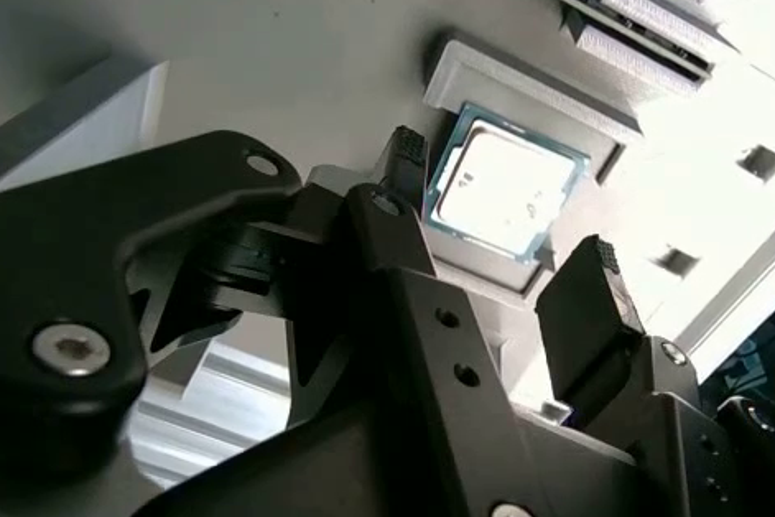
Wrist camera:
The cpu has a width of 4 cm.
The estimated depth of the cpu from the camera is 18 cm.
